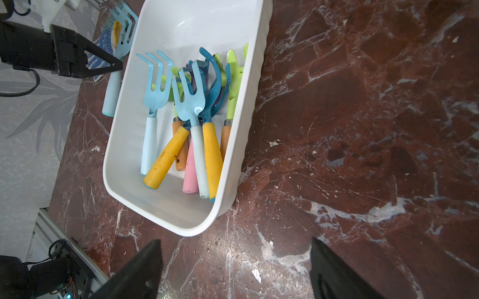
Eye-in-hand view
For lining up with the yellow handle near (157, 173), which lateral direction is correct for the gripper?
=> left
camera frame: the location of the pink handle near (190, 183) relative to the yellow handle near (157, 173), as left/right, up/down, forward/back distances? In centimeters, please.
=> right by 5.1 cm, down by 1.3 cm, back by 0.1 cm
